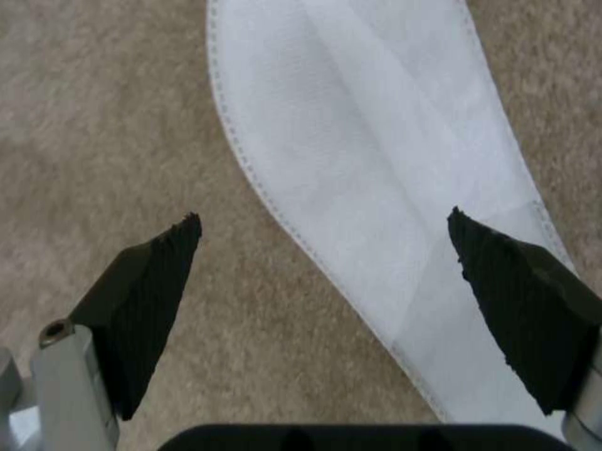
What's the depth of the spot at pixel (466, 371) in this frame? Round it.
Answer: 16 cm.
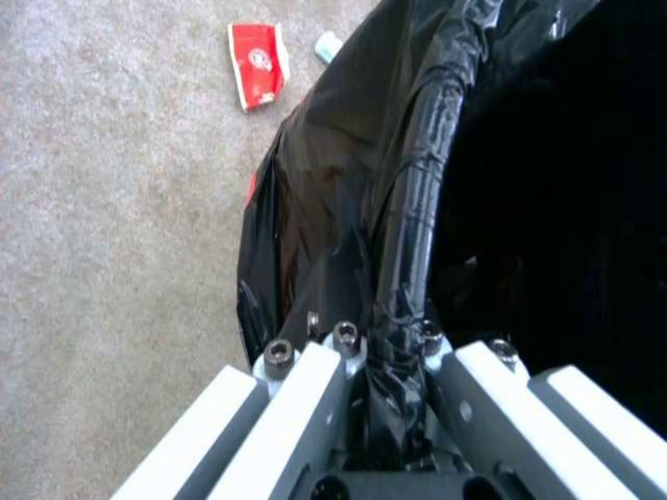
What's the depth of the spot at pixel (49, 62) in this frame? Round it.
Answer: 49 cm.
